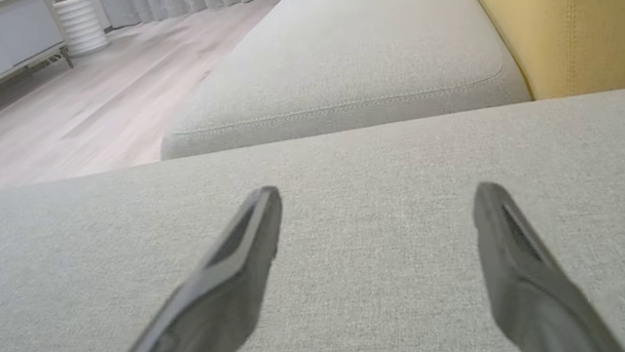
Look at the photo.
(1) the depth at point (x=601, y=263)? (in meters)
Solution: 0.250 meters
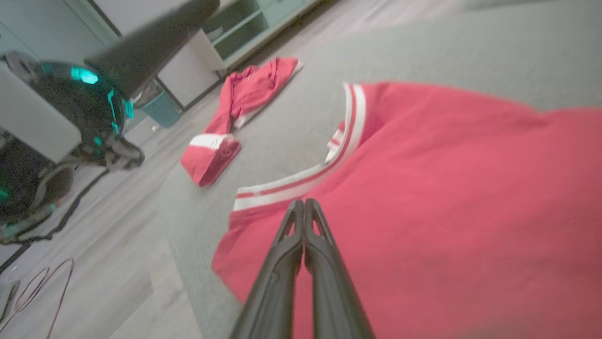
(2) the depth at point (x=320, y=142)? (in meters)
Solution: 0.225 meters
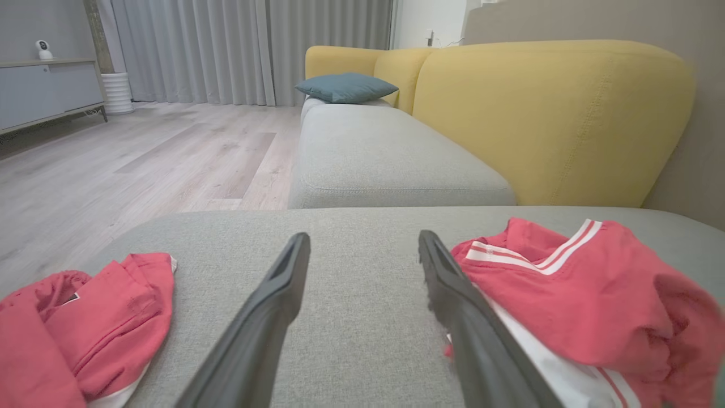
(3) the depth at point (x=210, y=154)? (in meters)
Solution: 1.742 meters
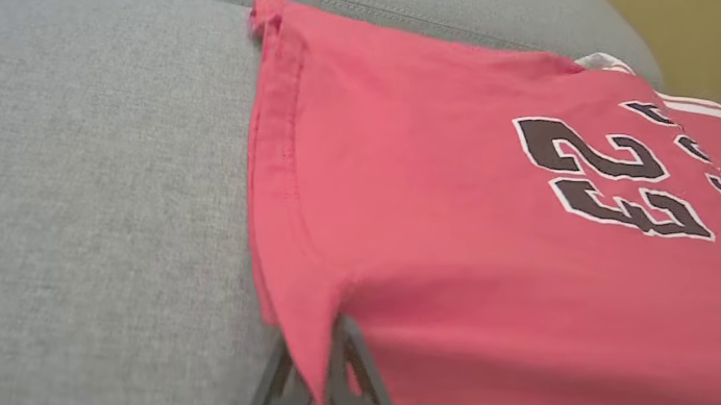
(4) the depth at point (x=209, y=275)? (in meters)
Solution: 0.162 meters
